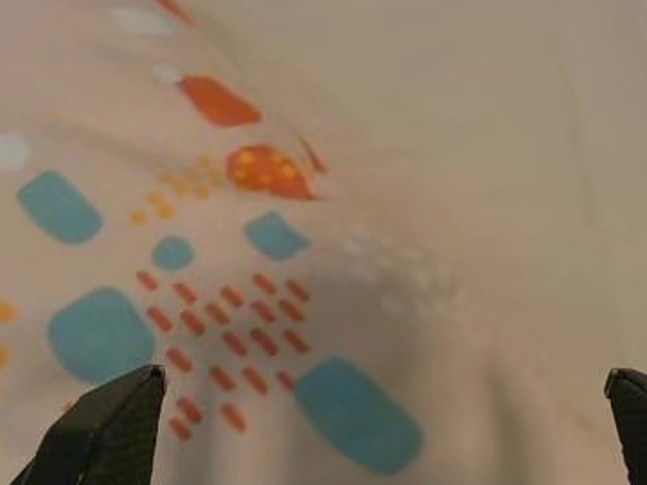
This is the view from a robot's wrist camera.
Between the patterned cloth at pixel (20, 151) and pixel (554, 141), the one closer to the camera is the patterned cloth at pixel (20, 151).
Between pixel (340, 356) and pixel (31, 56), the one closer to the camera is pixel (340, 356).
Between pixel (53, 370) and pixel (556, 288), the one closer to the camera is pixel (53, 370).
